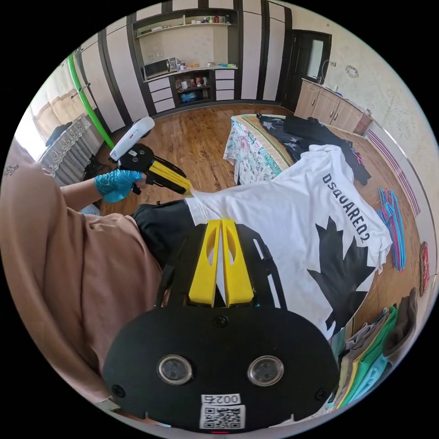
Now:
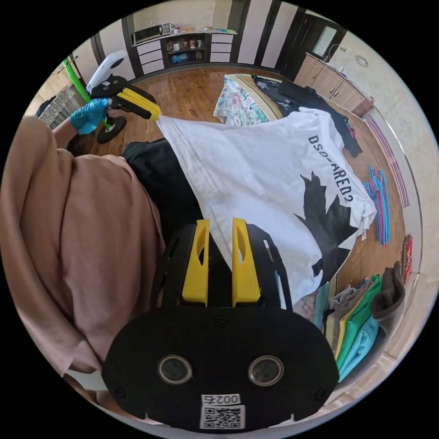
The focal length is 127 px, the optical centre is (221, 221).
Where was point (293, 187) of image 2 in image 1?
[309, 240]
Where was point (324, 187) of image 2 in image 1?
[341, 232]
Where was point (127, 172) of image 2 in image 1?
[138, 242]
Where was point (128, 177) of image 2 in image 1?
[139, 248]
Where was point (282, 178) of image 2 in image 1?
[297, 234]
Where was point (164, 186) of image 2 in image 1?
hidden
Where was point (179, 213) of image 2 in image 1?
hidden
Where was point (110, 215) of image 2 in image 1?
[125, 295]
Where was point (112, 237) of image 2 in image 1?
[128, 316]
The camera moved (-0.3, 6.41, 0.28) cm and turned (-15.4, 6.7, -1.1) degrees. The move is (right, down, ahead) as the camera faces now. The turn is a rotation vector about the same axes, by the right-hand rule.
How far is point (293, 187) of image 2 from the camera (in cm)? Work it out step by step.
In image 1: (309, 240)
Lens distortion: too large to triangulate
Estimated depth ~ 29.0 cm
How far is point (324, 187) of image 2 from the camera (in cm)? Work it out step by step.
In image 1: (341, 232)
Lens distortion: too large to triangulate
Estimated depth ~ 32.8 cm
